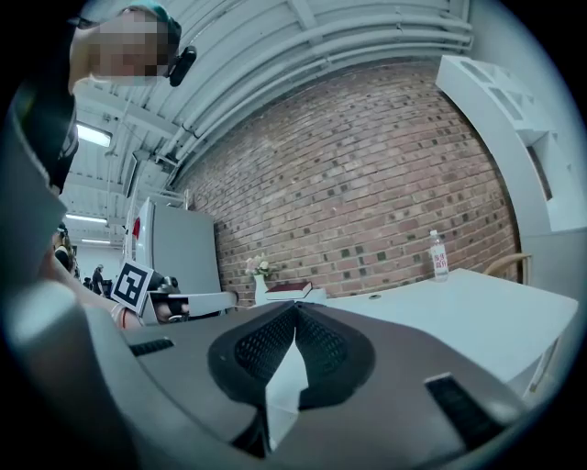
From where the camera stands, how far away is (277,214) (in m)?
0.91

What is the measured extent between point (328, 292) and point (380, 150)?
2.876ft

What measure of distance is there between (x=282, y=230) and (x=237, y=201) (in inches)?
20.26

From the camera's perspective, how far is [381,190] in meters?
0.65

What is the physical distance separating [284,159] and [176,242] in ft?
3.15

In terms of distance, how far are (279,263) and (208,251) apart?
1.996 ft

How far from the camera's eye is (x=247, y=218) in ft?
3.37

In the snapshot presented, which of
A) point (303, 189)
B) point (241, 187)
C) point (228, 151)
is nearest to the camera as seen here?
point (303, 189)

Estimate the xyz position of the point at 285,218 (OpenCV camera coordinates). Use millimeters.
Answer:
(-53, -83, 884)

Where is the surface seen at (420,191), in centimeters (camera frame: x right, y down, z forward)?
(66.7, -21.3, 56.1)

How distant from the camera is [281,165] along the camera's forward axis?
3.077 ft

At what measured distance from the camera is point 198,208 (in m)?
1.38

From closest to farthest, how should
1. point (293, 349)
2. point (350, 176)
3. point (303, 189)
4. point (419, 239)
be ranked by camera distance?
point (293, 349) → point (419, 239) → point (350, 176) → point (303, 189)

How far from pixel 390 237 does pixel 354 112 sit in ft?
2.83

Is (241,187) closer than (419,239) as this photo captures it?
No

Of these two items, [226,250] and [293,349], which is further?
[226,250]

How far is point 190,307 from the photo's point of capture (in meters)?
0.14

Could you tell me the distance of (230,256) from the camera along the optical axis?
1.07 meters

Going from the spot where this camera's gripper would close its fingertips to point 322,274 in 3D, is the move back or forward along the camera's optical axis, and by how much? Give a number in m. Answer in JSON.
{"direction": "forward", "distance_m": 0.646}

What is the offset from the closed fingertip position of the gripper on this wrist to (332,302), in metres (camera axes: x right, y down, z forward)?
(0.205, 0.310, 0.542)

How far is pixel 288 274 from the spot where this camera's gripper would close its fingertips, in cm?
76.5

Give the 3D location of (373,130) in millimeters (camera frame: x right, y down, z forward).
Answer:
(499, -631, 678)

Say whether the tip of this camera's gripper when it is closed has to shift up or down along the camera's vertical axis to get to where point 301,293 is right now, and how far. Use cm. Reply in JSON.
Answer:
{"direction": "down", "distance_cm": 24.2}

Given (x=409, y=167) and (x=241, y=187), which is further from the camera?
(x=241, y=187)

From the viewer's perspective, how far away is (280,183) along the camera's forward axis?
927mm

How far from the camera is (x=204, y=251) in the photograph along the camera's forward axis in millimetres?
964

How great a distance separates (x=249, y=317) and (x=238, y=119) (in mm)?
1869
